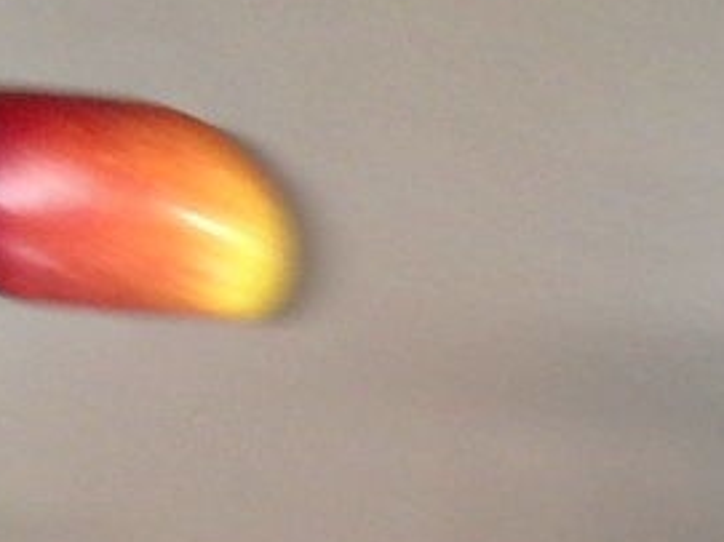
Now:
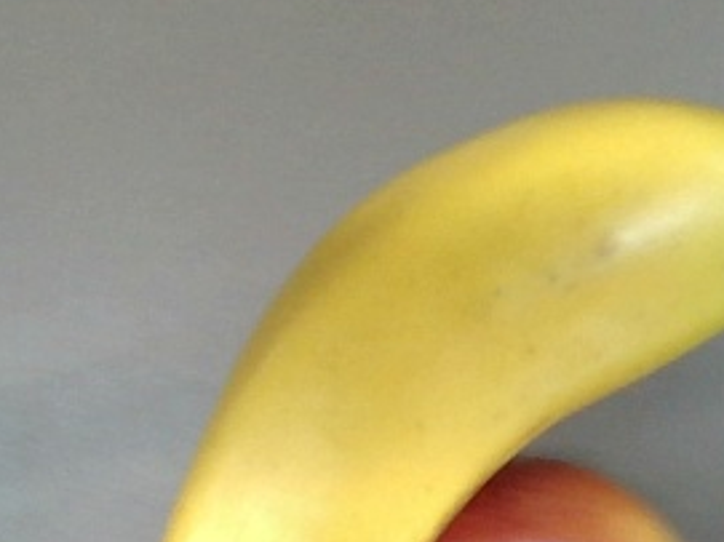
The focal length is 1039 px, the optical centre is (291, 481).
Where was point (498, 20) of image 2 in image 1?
out of view
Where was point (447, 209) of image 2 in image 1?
moved
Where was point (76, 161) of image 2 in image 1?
out of view
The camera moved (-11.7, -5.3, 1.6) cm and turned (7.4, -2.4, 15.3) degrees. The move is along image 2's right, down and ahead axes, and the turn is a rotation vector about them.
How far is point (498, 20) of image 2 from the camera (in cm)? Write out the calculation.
In image 1: out of view, so can't triangulate
Depth by eye ≈ 32.5 cm
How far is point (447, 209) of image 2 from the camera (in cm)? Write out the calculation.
In image 1: it moved, so can't triangulate
Depth by eye ≈ 11.9 cm
